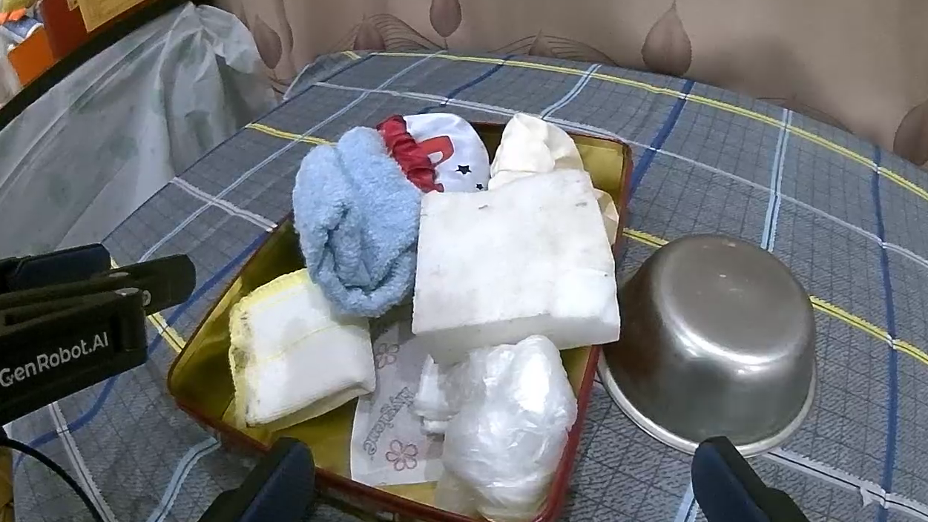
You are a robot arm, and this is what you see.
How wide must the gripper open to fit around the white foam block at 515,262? Looks like 7.0 cm.
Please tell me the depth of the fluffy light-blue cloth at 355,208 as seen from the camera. About 17.3 cm.
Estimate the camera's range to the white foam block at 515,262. It's roughly 15.8 cm from the lens.
